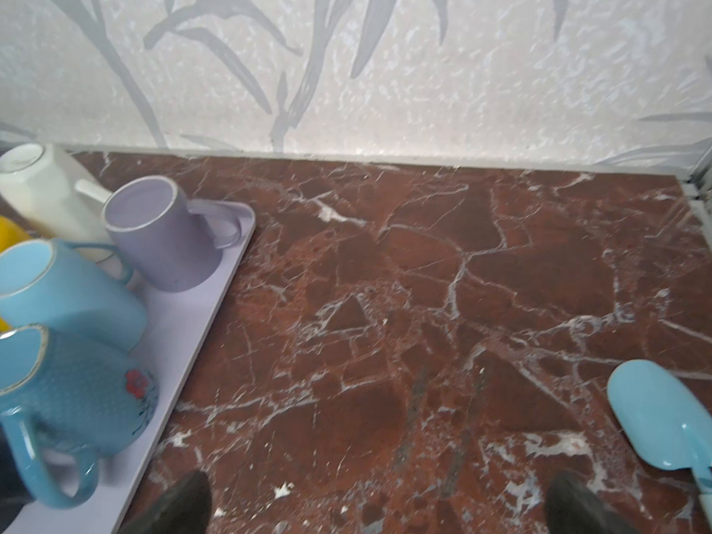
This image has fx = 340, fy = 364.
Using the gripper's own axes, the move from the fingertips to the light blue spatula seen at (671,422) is 236 mm to the right, 116 mm down and 130 mm forward.
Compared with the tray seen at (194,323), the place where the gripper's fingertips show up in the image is lower.
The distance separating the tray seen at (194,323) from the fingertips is 326 mm.
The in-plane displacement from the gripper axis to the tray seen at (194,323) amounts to 185 mm to the left and 102 mm down.
